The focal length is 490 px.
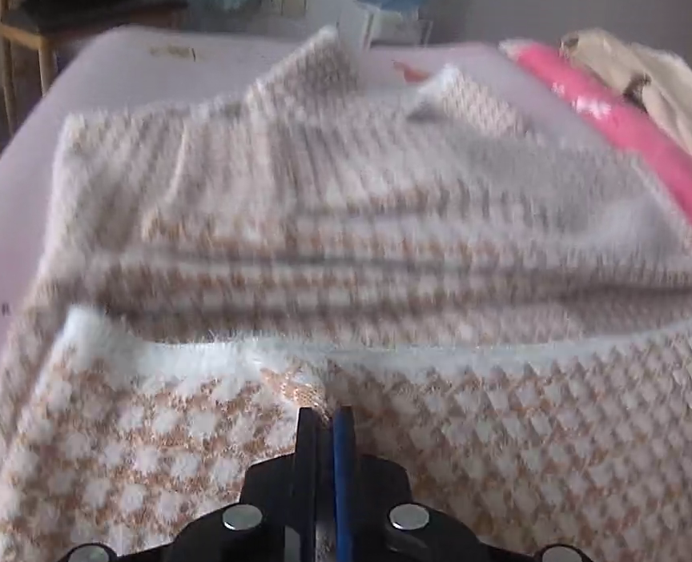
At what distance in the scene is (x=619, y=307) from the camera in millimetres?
257

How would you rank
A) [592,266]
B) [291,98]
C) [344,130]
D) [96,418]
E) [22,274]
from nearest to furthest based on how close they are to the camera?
1. [96,418]
2. [22,274]
3. [592,266]
4. [344,130]
5. [291,98]

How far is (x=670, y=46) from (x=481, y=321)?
2.958m

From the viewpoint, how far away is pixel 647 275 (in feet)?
0.867

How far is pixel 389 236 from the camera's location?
0.772ft

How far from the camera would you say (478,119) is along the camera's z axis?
43.0 centimetres

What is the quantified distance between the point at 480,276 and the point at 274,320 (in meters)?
0.104

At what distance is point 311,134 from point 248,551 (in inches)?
10.45

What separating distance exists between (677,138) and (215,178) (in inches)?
23.60

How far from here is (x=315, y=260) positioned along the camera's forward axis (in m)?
0.229

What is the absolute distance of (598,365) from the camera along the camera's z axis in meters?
0.188

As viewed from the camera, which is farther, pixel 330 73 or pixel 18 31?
pixel 18 31

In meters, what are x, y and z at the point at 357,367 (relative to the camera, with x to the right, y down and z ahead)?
(0.004, 0.029, 0.164)

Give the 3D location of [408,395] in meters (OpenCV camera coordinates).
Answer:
(0.021, 0.038, 0.163)

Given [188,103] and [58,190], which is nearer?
[58,190]

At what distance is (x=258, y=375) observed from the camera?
0.157m

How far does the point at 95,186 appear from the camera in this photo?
240mm

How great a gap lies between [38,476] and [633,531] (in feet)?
0.667

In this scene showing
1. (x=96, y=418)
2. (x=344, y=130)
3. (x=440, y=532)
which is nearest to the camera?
(x=440, y=532)

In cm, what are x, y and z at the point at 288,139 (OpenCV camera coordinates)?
(-3.4, -8.5, 28.5)

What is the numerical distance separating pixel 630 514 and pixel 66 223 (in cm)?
27.3

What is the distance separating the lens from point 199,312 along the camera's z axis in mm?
199

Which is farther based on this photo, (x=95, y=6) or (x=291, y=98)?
(x=95, y=6)
